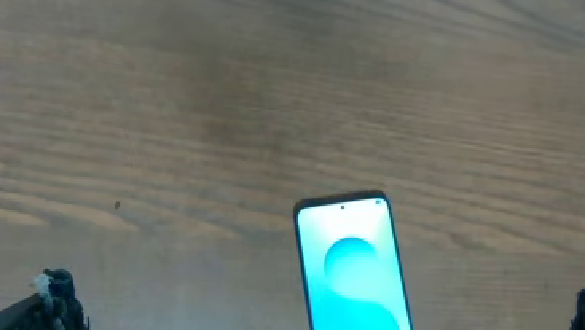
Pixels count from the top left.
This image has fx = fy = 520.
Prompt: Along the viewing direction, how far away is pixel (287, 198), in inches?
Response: Maybe 15.9 inches.

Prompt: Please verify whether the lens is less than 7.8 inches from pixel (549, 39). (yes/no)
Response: No.

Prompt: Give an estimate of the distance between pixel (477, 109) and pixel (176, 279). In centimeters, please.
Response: I get 28.4 centimeters.

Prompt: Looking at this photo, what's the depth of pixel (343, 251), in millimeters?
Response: Approximately 391 millimeters.

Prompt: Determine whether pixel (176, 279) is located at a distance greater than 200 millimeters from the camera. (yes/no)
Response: Yes.

